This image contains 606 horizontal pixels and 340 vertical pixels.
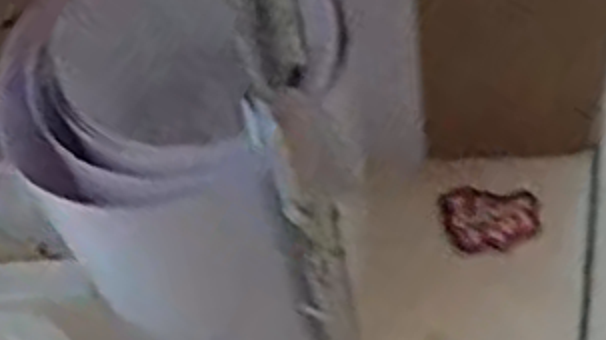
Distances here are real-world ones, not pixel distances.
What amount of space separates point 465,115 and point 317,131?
9.24 inches

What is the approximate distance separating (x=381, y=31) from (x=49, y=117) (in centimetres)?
25.3

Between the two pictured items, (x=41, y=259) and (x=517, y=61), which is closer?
(x=517, y=61)

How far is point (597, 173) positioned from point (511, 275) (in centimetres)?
8.5

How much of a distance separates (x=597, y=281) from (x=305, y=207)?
0.27 metres

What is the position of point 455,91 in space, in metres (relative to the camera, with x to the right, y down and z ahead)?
(0.084, -0.044, 0.624)

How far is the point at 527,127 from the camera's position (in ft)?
2.11

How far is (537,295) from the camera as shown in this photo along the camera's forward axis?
26.45 inches

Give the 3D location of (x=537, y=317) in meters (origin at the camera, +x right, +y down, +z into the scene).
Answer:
(0.138, 0.087, 0.666)

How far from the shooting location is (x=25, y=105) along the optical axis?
0.50 metres

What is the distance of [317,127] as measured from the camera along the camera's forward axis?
42.0 centimetres

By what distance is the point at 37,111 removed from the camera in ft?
1.65

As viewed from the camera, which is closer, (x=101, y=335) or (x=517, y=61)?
(x=517, y=61)

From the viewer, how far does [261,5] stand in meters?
0.36

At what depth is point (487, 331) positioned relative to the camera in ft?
2.18

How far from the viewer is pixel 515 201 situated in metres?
0.70

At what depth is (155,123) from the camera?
573 millimetres

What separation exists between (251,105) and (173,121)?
162mm

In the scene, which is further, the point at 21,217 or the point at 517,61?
the point at 21,217

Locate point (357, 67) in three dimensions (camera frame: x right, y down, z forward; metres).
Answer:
(0.034, -0.064, 0.705)

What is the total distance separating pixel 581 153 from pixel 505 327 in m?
0.12
